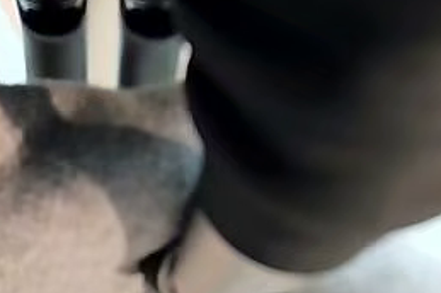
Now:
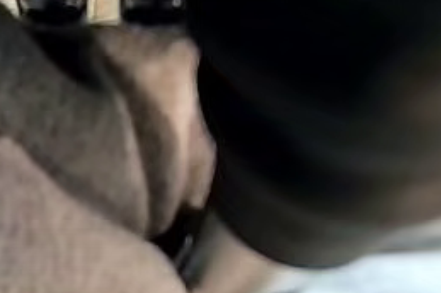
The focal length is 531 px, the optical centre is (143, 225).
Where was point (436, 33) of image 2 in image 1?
on the gripper
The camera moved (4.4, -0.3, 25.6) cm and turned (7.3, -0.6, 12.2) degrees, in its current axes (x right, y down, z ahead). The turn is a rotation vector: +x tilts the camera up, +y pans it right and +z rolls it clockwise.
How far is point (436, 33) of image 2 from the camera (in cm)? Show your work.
In image 1: it moves with the camera, so can't triangulate
Estimated depth ≈ 4.8 cm
